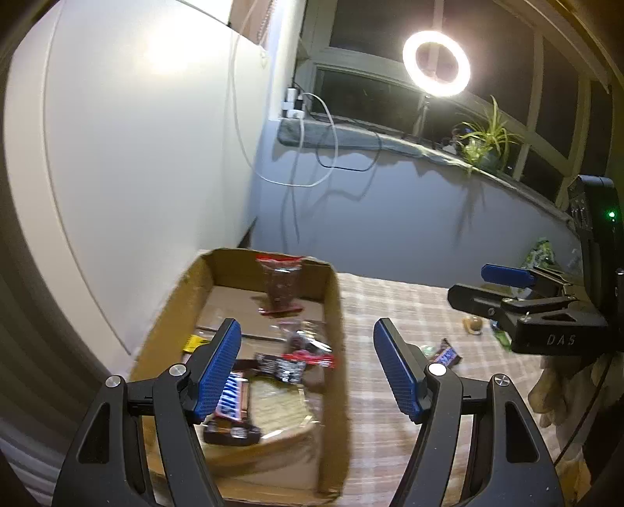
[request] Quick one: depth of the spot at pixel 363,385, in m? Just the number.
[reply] 0.231
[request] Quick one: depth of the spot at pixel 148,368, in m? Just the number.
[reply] 0.158
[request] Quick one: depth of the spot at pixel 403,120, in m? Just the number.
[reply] 1.181
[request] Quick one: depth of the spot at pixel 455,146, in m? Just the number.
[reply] 1.078
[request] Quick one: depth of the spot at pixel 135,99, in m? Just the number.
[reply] 0.151
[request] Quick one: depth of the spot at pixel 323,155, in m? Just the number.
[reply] 0.654
